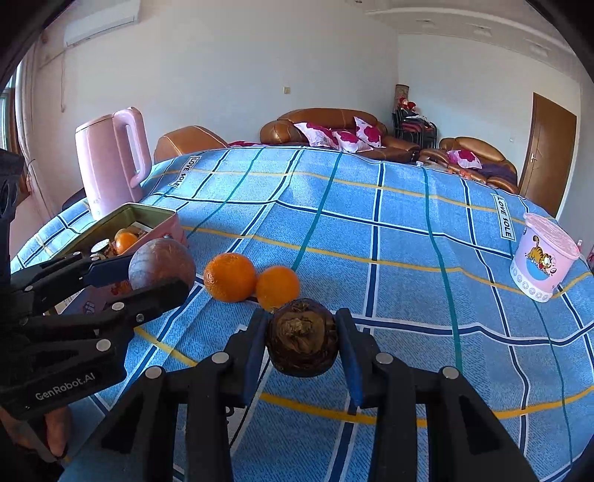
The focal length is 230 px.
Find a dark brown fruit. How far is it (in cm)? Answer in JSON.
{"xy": [302, 335], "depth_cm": 9.9}
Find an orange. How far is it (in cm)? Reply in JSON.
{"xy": [229, 275], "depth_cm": 17.7}
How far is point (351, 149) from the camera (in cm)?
223.3
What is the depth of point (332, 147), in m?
2.107
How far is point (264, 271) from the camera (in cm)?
18.5
